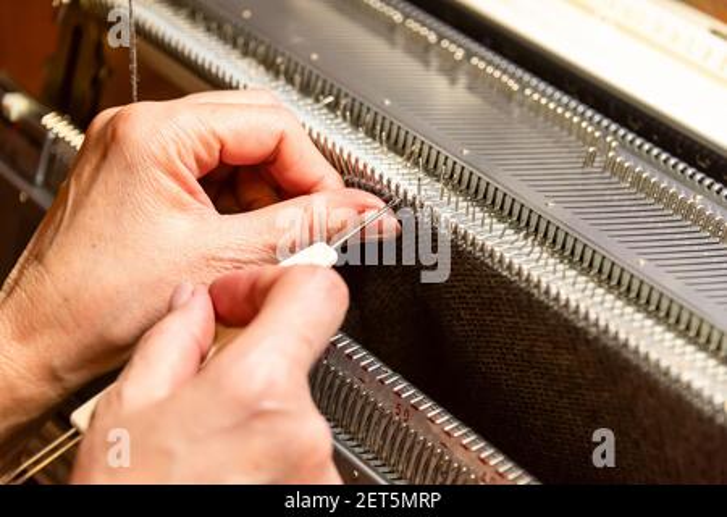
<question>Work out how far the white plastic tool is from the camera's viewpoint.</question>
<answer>19.7 inches</answer>
